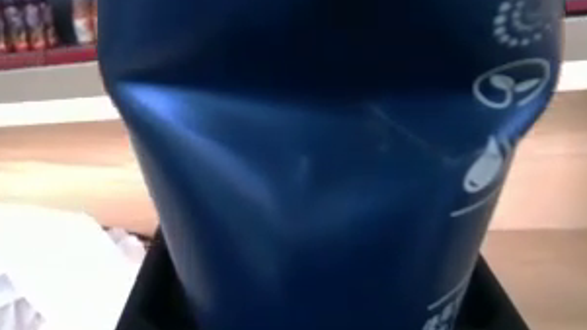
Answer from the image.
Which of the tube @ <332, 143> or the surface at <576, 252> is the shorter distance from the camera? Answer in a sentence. Of the tube @ <332, 143> and the surface at <576, 252>, the camera is closer to the tube @ <332, 143>.
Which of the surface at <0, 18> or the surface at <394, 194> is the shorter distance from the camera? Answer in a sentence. Of the surface at <0, 18> and the surface at <394, 194>, the camera is closer to the surface at <394, 194>.
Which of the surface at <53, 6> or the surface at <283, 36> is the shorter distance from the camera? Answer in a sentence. Of the surface at <53, 6> and the surface at <283, 36>, the camera is closer to the surface at <283, 36>.
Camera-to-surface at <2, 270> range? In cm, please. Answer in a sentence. The z-distance from the camera to the surface at <2, 270> is 44.2 cm.
